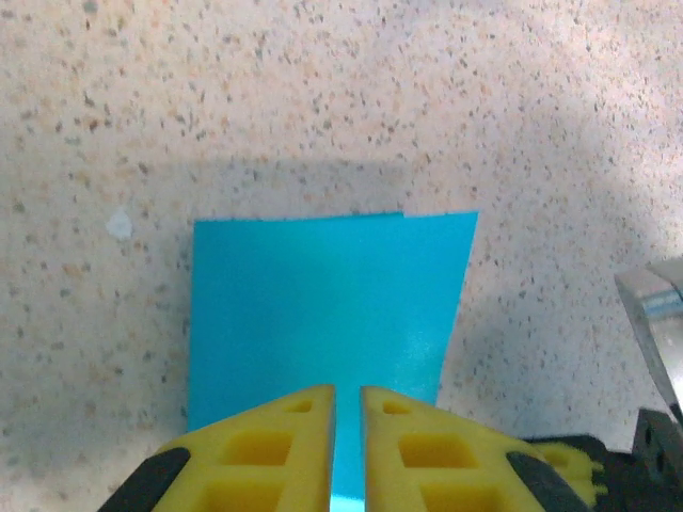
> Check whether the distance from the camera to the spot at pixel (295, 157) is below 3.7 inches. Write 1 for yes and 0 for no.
0
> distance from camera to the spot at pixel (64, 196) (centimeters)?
12.2 centimeters.
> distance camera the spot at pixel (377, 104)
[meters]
0.174 meters.
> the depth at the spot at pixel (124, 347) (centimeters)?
12.3 centimeters.
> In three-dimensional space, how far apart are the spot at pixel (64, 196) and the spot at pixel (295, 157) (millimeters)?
75 millimeters.
